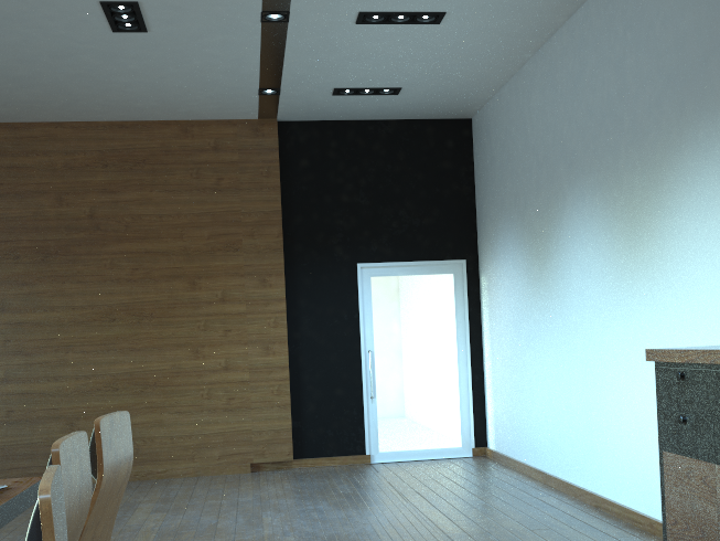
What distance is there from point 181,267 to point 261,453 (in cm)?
211

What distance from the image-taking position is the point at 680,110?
18.6 feet

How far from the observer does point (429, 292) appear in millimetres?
10673

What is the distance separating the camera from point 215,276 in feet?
33.8

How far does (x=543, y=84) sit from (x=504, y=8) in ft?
3.77

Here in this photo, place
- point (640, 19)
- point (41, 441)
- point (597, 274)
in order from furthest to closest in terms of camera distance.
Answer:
point (41, 441), point (597, 274), point (640, 19)

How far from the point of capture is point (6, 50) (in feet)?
25.7

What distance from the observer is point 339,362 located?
10.5m

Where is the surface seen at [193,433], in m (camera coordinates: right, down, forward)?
(-1.73, 1.70, 10.15)

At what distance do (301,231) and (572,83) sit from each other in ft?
12.8

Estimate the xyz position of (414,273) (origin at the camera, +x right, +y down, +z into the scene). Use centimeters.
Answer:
(59, 3, 1065)

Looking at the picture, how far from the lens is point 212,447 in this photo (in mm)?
10164

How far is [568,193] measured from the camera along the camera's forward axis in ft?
25.2

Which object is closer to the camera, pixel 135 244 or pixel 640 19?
pixel 640 19

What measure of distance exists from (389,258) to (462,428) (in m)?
2.02

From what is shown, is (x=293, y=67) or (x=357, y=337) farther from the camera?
(x=357, y=337)

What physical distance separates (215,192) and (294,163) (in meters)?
0.90

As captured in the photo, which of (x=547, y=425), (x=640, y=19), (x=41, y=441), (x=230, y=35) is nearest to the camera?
(x=640, y=19)

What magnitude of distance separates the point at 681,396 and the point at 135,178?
291 inches

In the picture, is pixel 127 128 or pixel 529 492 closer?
pixel 529 492

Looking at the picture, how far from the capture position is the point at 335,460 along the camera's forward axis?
10.4 metres

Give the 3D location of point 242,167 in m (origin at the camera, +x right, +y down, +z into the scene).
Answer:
(-1.24, -1.08, 10.43)

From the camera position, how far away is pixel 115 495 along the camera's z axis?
11.2ft
